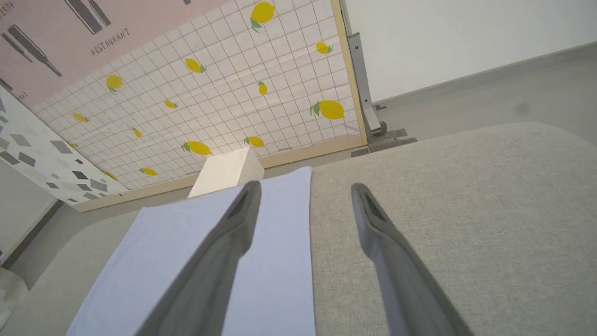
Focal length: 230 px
Which is the more faraway one, the spot at (372, 143) or the spot at (538, 255)?
=> For the spot at (372, 143) versus the spot at (538, 255), the deeper object is the spot at (372, 143).
Along the viewing direction, how far away is the spot at (141, 159)?
=> From where the picture was taken, the spot at (141, 159) is about 1.069 m away.
Please tell me the depth of the spot at (305, 220) as seen from the camera.
=> Judging by eye, the spot at (305, 220) is 0.329 m from the camera.
If I drew a straight line from the spot at (240, 52) to the spot at (538, 255), how long would it be?
=> The spot at (240, 52) and the spot at (538, 255) sit about 0.797 m from each other.
For this image, determine the depth of the spot at (213, 304).
=> The depth of the spot at (213, 304) is 0.063 m.
Work out how far the spot at (240, 52) is from the camera's viewpoint.
=> From where the picture was taken, the spot at (240, 52) is about 0.724 m away.
